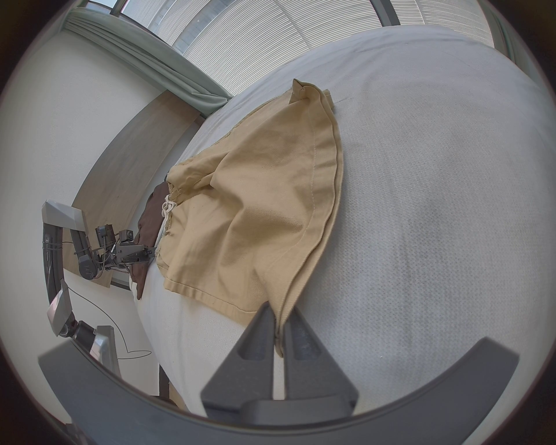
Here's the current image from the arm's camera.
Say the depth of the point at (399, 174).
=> Around 8.7 centimeters.
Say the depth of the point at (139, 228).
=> Around 45.3 centimeters.
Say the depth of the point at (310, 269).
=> Around 8.6 centimeters.
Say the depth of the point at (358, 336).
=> Around 6.7 centimeters.
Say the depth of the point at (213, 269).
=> Around 15.2 centimeters.
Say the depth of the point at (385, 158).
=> Around 9.8 centimeters.
